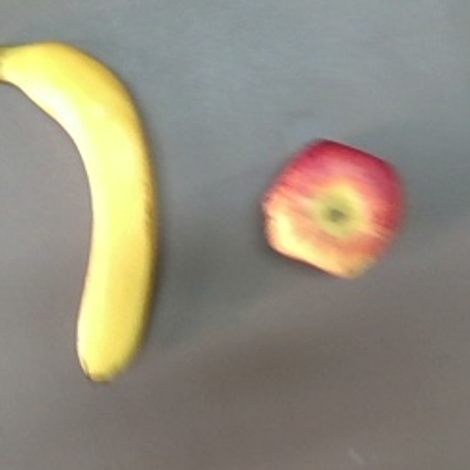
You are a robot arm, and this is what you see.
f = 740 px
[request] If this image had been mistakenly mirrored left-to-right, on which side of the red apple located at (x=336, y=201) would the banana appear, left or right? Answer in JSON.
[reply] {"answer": "right"}
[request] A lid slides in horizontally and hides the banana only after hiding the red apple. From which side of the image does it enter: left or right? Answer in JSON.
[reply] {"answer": "right"}
